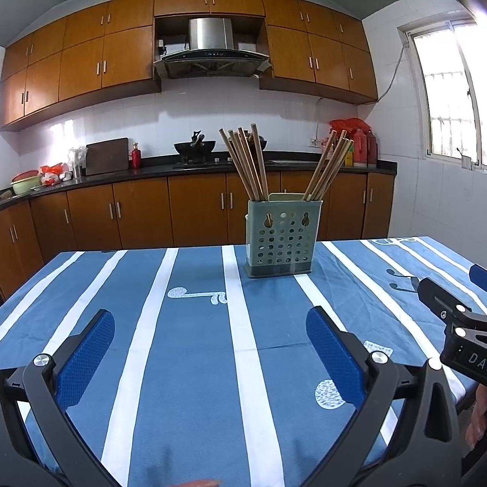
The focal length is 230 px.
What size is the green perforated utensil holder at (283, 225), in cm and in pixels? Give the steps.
Physical span ≈ 15.6 cm
Opposite edges: (283, 275), (284, 193)
Span in the image = √((284 − 283)² + (275 − 193)²) = 82 px
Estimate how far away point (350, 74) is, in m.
1.37
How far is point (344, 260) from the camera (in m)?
0.47
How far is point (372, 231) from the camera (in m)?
1.71
